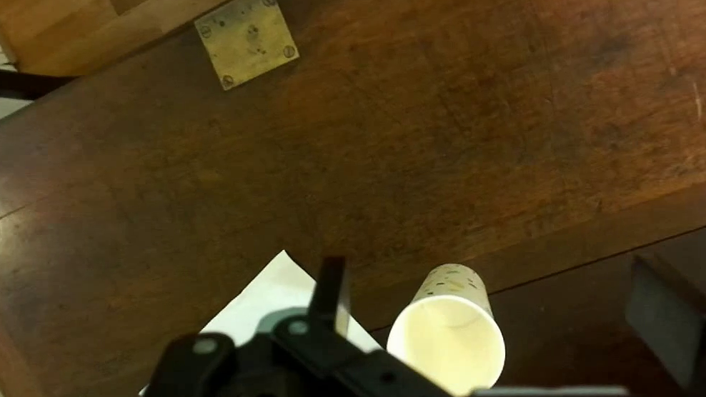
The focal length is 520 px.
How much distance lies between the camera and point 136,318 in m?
0.578

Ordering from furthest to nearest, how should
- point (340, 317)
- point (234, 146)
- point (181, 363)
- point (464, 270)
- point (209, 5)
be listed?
1. point (209, 5)
2. point (234, 146)
3. point (464, 270)
4. point (340, 317)
5. point (181, 363)

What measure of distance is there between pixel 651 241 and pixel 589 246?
0.164 ft

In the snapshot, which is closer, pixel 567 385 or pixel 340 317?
pixel 340 317

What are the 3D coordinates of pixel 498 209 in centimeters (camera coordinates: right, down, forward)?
(12.8, 1.0, 45.2)

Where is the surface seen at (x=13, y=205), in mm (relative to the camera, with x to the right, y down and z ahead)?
(-351, 8, 576)

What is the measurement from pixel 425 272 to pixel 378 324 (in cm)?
7.5

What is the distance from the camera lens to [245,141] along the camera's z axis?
493 millimetres

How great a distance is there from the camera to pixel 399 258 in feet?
1.594

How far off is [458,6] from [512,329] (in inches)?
11.48

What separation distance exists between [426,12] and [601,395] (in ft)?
1.252

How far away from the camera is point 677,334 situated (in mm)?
126

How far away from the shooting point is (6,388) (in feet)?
2.127

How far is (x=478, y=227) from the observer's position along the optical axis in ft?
1.509

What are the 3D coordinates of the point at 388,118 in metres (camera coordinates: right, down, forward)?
(0.031, -0.070, 0.455)

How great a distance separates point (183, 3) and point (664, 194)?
1.172 metres

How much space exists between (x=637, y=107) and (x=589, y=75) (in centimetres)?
4.6

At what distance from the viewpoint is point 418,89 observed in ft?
1.450

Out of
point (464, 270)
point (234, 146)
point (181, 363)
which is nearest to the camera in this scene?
point (181, 363)

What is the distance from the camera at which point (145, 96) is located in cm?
50.7

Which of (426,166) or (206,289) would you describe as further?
(206,289)

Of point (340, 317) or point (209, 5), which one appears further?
point (209, 5)

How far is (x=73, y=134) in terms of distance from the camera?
0.536 metres
